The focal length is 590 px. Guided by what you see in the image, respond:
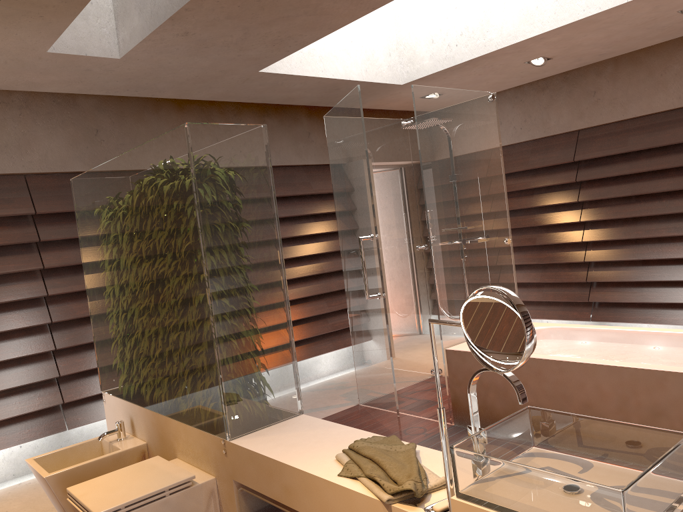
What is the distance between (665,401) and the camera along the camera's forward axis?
9.22ft

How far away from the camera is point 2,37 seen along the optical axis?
9.65 feet

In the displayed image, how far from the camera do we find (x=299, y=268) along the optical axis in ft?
18.1

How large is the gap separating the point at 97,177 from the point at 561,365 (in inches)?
103

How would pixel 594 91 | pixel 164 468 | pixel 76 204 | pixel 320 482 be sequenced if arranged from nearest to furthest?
pixel 320 482
pixel 164 468
pixel 76 204
pixel 594 91

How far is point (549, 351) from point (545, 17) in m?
2.23

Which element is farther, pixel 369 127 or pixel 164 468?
pixel 369 127

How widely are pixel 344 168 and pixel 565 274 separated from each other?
2.85 meters

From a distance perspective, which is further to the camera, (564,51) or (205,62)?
(564,51)

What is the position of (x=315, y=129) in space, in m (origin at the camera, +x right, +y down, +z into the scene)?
(-0.25, -1.23, 5.75)

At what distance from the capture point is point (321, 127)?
579cm

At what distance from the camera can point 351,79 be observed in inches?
183

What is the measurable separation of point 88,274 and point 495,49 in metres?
3.16

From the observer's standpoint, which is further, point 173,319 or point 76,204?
point 76,204

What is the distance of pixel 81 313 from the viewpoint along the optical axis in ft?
13.8

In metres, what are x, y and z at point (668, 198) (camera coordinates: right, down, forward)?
(2.76, -0.49, 4.99)

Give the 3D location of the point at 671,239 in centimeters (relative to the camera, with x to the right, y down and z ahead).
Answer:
(281, -14, 503)

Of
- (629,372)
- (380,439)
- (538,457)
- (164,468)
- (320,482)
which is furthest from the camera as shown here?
(629,372)

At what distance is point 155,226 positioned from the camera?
2488 millimetres

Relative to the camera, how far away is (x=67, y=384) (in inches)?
164

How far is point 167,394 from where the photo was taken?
2620 mm

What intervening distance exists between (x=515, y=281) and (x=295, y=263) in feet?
6.77

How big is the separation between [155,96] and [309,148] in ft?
5.51
